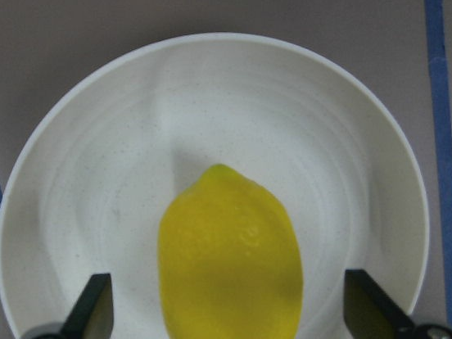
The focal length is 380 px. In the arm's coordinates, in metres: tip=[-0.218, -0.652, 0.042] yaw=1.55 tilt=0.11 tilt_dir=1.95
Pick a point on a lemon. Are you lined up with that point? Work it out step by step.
Lemon: pixel (231, 275)
Spot straight below the gripper: (225, 279)
Error right in the image ≈ -0.001 m
Error up in the image ≈ 0.012 m
Image right, in the arm's axes = (cos(yaw), sin(yaw)) = (cos(1.55), sin(1.55)) = (0.021, 1.000)
Image up, in the arm's axes = (-sin(yaw), cos(yaw)) = (-1.000, 0.021)
Move = error right * image right + error up * image up = -0.001 * (0.021, 1.000) + 0.012 * (-1.000, 0.021) = (-0.012, -0.001) m
Target = tip + move = (-0.218, -0.652) + (-0.012, -0.001) = (-0.230, -0.653) m
Length of the move = sqrt((-0.012)^2 + (-0.001)^2) = 0.012 m
Lined up (within 0.02 m)? 0.012 < 0.02, so yes
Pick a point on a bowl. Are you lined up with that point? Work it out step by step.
Bowl: pixel (256, 105)
Spot straight below the gripper: (225, 279)
Error right in the image ≈ 0.021 m
Error up in the image ≈ 0.073 m
Image right, in the arm's axes = (cos(yaw), sin(yaw)) = (cos(1.55), sin(1.55)) = (0.021, 1.000)
Image up, in the arm's axes = (-sin(yaw), cos(yaw)) = (-1.000, 0.021)
Move = error right * image right + error up * image up = 0.021 * (0.021, 1.000) + 0.073 * (-1.000, 0.021) = (-0.073, 0.023) m
Target = tip + move = (-0.218, -0.652) + (-0.073, 0.023) = (-0.291, -0.629) m
Length of the move = sqrt((-0.073)^2 + 0.023^2) = 0.077 m
Lined up (within 0.02 m)? 0.077 >= 0.02, so no
